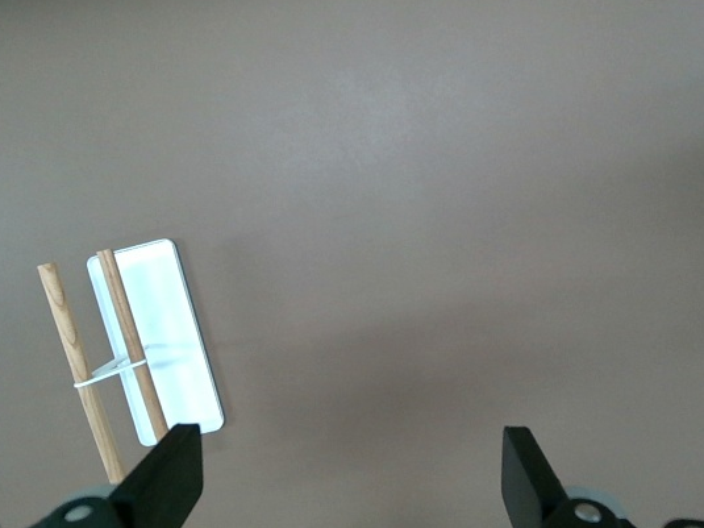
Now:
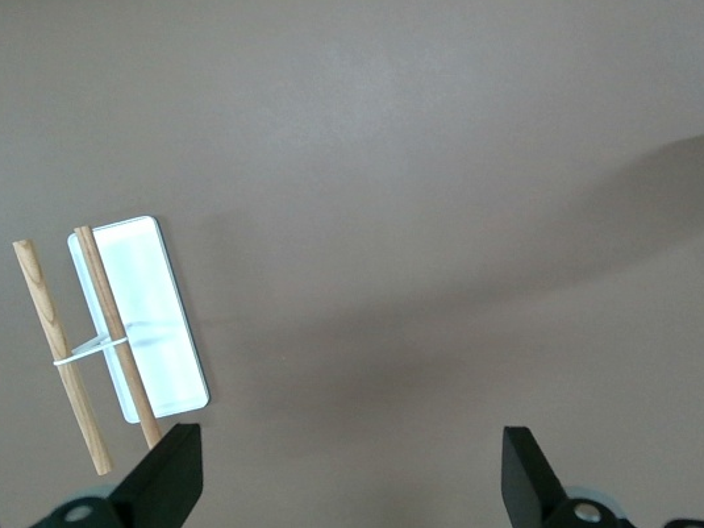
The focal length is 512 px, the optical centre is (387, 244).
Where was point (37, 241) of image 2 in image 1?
[60, 264]
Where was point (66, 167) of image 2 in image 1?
[87, 192]
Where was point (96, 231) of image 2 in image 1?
[117, 253]
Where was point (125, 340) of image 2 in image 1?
[144, 362]
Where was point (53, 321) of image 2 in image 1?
[74, 344]
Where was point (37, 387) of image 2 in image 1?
[52, 410]
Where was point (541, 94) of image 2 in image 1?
[552, 118]
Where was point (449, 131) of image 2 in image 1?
[462, 154]
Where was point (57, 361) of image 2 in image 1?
[77, 383]
